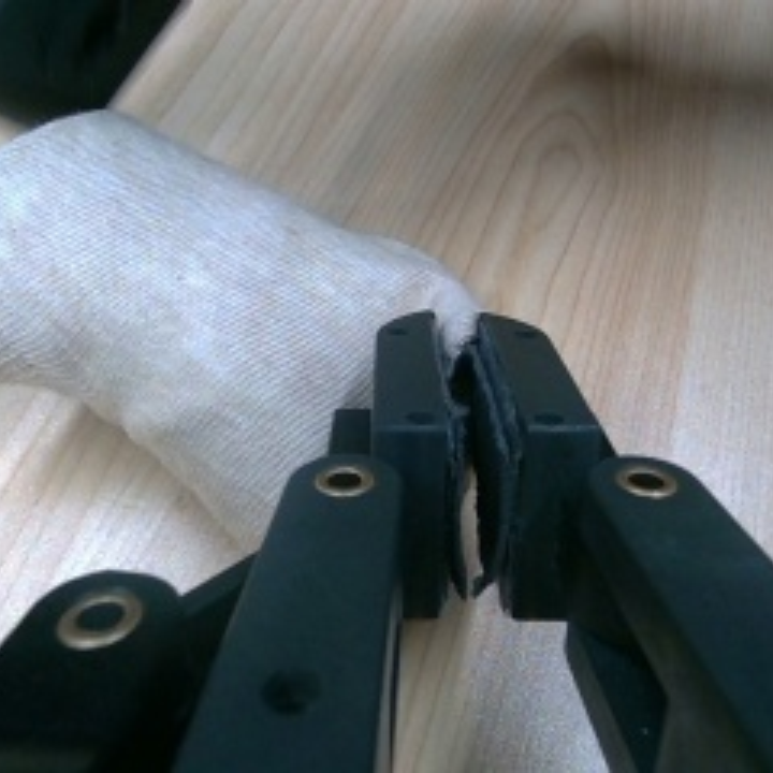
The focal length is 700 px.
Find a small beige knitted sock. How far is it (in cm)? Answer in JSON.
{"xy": [117, 281], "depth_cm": 9.1}
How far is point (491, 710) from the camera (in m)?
0.10
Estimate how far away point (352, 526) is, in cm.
6.5
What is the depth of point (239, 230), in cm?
9.8
